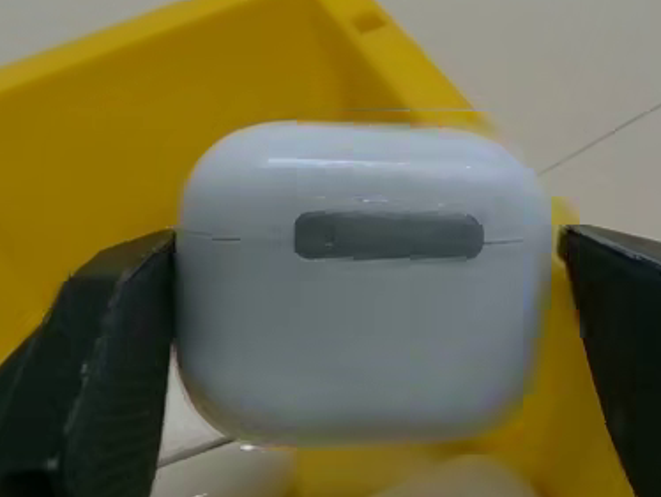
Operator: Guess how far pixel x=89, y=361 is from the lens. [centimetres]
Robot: Approximately 6.3 cm.
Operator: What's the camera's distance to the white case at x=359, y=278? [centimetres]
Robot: Approximately 8.8 cm.
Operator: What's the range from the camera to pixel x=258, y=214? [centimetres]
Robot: Approximately 8.5 cm.
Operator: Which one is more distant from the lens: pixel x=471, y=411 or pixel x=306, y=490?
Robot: Pixel x=306, y=490.
